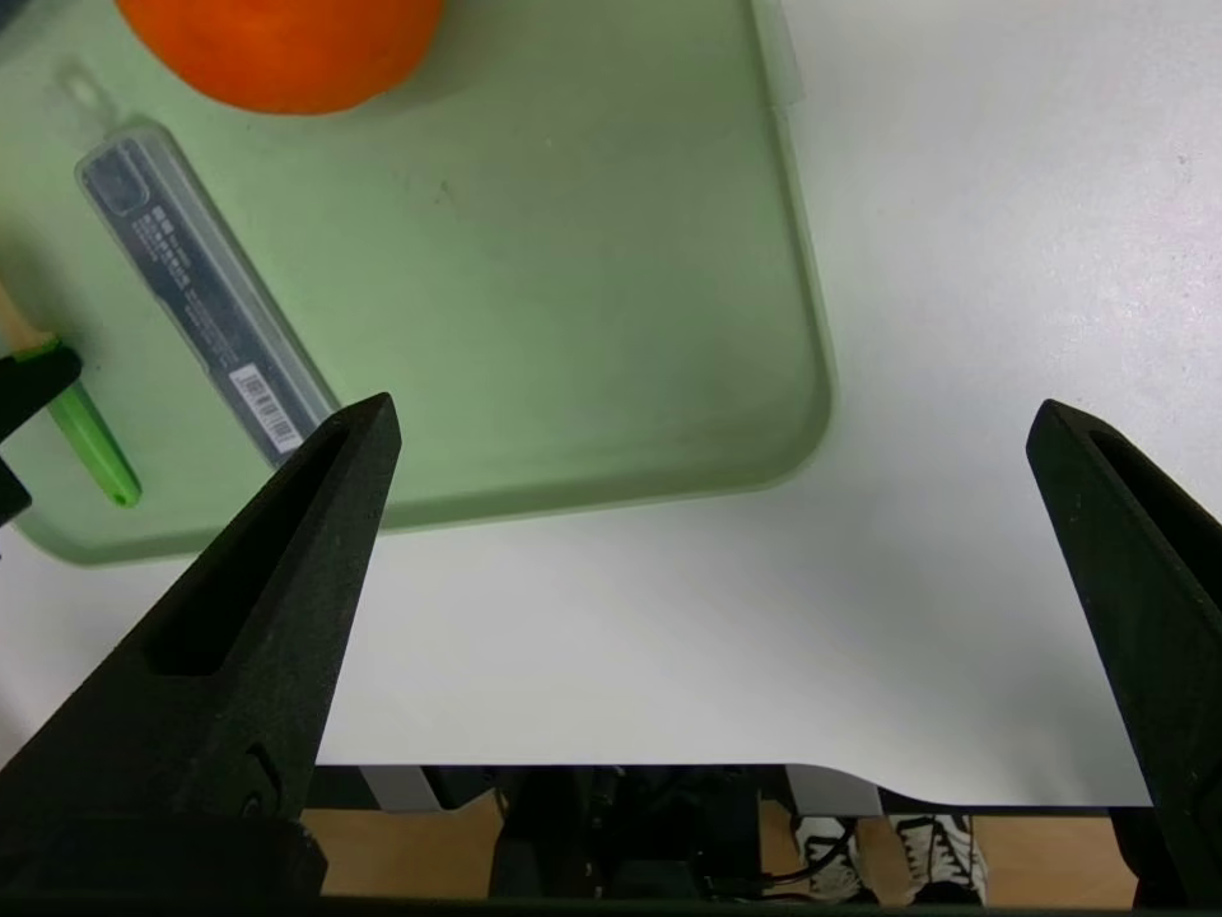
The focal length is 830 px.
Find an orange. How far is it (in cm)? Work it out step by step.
Pixel: (284, 46)
Endpoints: (157, 57), (423, 57)
Apparent span = 423 - 157 = 266 px
Physical span: about 6.1 cm
Depth = focal length * physical span / apparent span = 830 * 6.1 / 266 = 19.0 cm
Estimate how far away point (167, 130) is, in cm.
27.5
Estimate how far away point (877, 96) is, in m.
0.219
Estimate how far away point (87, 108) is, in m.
0.278
